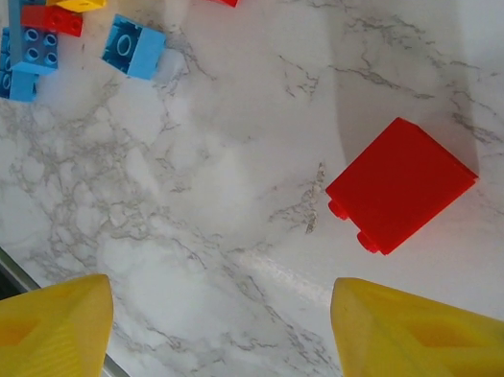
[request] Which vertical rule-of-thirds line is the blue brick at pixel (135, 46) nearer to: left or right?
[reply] left
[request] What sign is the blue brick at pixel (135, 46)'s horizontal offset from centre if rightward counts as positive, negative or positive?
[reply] negative
